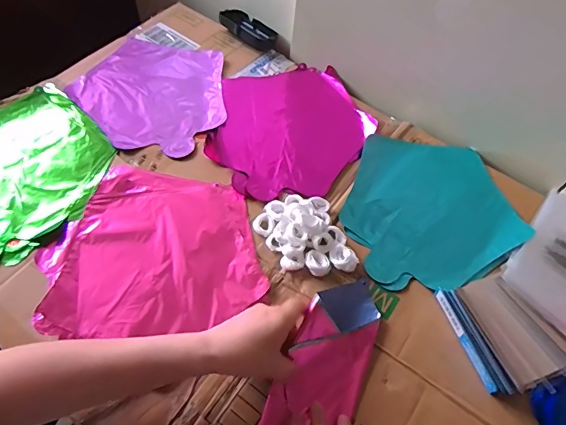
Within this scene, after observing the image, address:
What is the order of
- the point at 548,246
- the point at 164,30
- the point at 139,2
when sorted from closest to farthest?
the point at 548,246, the point at 164,30, the point at 139,2

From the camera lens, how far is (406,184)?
23.41 inches

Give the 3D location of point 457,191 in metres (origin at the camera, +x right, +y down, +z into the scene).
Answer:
(0.238, -0.029, 0.593)

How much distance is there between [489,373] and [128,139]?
53.2 cm

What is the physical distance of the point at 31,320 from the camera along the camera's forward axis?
455 millimetres

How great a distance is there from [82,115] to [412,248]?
504mm

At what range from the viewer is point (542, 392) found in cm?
46.4

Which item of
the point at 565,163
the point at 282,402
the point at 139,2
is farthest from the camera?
the point at 139,2

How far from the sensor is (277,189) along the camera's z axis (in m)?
0.574

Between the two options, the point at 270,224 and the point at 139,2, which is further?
the point at 139,2

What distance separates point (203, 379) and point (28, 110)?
460mm

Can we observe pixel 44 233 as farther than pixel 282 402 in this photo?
Yes

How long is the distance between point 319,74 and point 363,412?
1.677ft

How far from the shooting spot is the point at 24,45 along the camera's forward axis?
40.72 inches

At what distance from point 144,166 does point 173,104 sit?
12.5 cm

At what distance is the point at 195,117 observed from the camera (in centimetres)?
62.9

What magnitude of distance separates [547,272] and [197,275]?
0.429 meters

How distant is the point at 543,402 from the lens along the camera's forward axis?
0.459 metres

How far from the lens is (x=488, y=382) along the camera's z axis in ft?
1.479

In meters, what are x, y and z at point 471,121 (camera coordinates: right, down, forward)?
(0.287, -0.139, 0.664)

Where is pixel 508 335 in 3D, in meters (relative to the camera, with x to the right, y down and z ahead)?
(0.253, 0.138, 0.492)

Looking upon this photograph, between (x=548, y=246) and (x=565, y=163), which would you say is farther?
(x=565, y=163)

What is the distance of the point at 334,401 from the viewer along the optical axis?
1.444 feet
